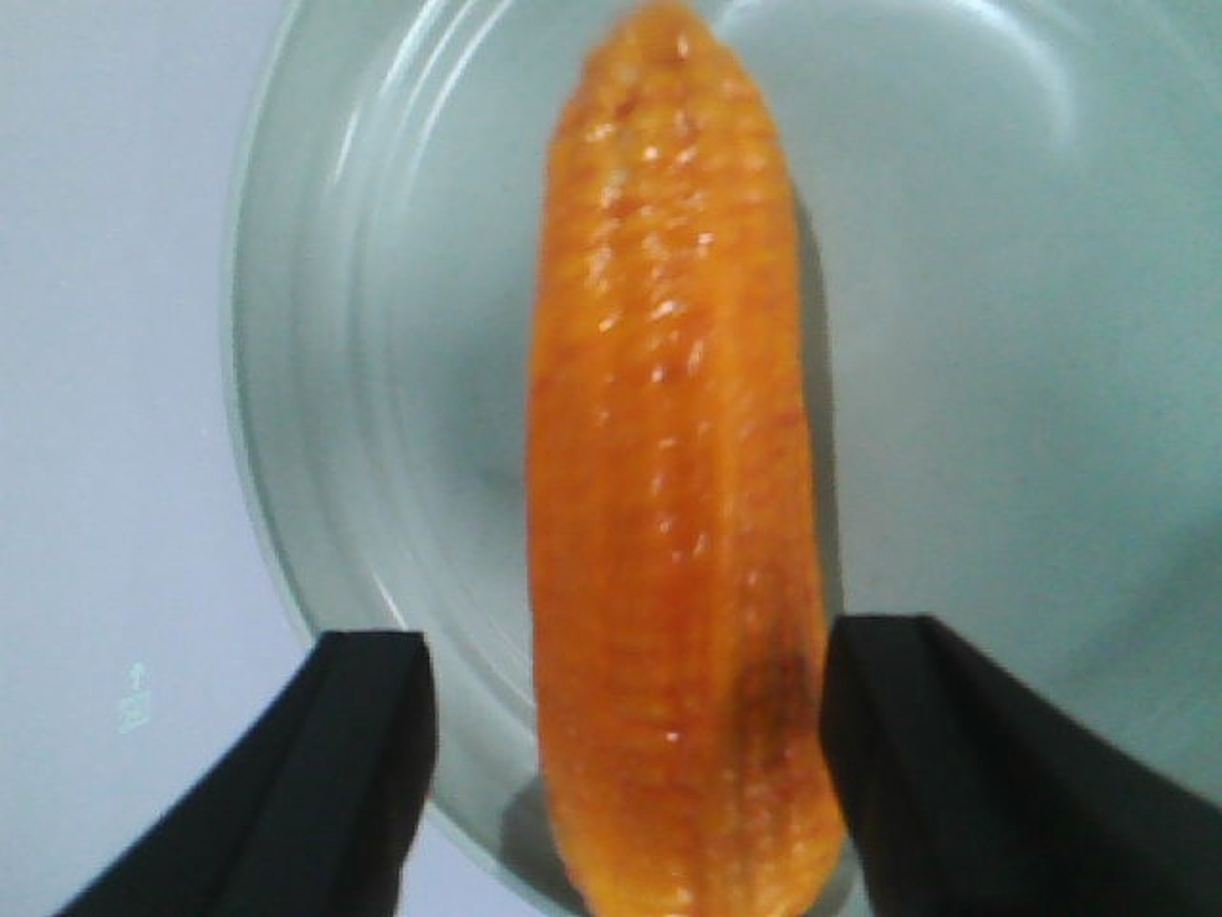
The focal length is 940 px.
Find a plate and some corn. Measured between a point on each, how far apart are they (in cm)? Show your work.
Plate: pixel (1007, 163), depth ≈ 14.1 cm
Corn: pixel (676, 587), depth ≈ 12.1 cm
Gap in the image plane ≈ 7.9 cm
Depth gap = 14.1 − 12.1 = 2.0 cm
Straight-line distance = √(gap in the image plane² + depth gap²) = √(7.9² + 2.0²) = 8.1 cm
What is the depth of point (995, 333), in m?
0.143
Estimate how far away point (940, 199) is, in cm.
14.5
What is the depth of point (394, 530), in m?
0.181
